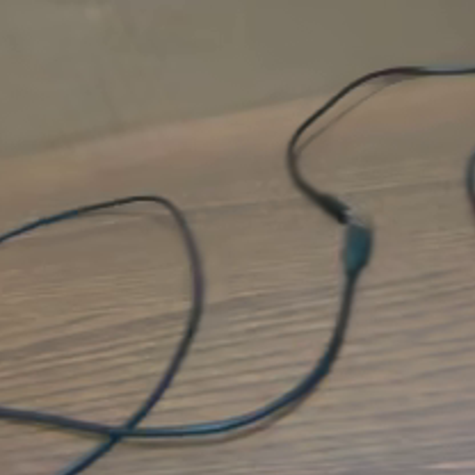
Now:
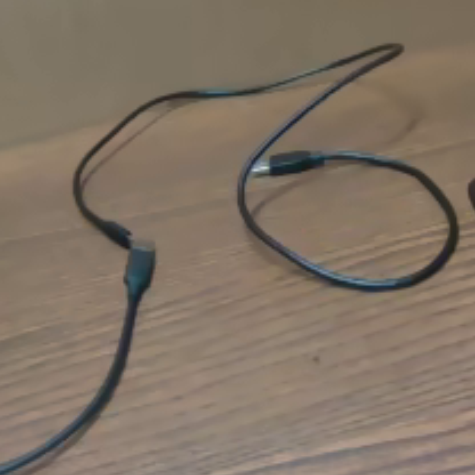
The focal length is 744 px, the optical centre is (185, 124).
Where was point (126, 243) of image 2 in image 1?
[343, 218]
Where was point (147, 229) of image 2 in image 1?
[365, 205]
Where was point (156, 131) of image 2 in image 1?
[371, 105]
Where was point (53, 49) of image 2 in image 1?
[272, 18]
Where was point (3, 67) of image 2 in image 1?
[221, 34]
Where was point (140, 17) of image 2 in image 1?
out of view
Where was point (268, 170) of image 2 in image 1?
out of view
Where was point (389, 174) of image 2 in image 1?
out of view
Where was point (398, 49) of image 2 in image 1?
out of view
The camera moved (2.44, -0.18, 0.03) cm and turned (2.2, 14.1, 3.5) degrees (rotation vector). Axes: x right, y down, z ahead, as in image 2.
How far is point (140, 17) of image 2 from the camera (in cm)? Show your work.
Match in image 1: out of view, so can't triangulate
Depth by eye ~ 60.9 cm
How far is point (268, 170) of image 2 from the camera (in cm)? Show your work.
Match in image 1: out of view, so can't triangulate
Depth by eye ~ 50.9 cm
